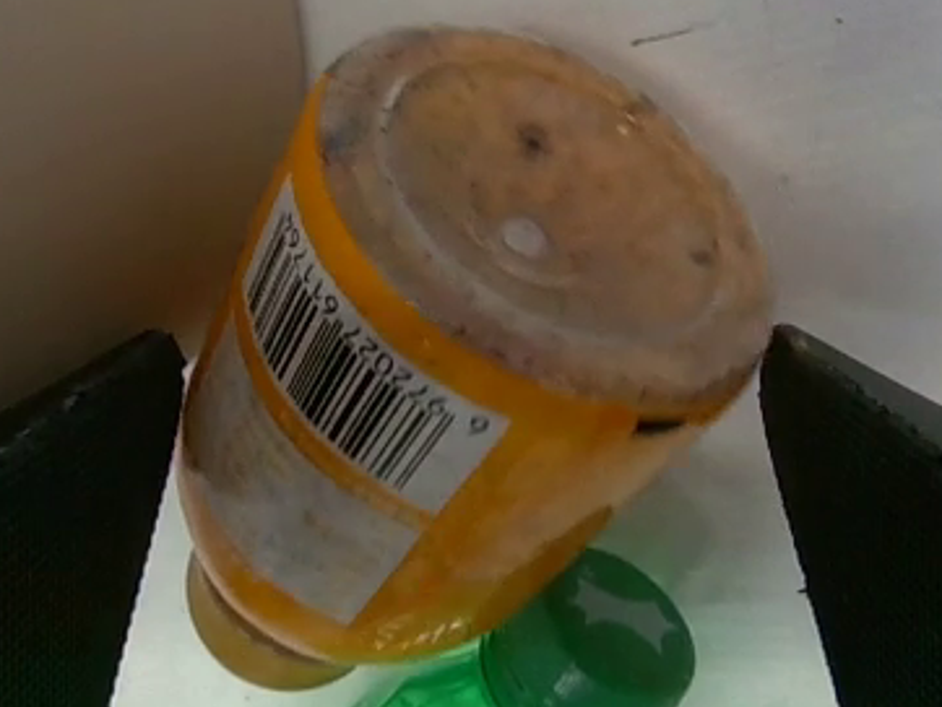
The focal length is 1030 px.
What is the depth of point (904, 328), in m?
0.159
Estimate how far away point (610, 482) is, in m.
0.118
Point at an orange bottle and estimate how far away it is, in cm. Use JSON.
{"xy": [461, 354], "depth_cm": 10.4}
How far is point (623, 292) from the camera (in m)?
0.117
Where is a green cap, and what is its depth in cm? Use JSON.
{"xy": [592, 666], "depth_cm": 15.4}
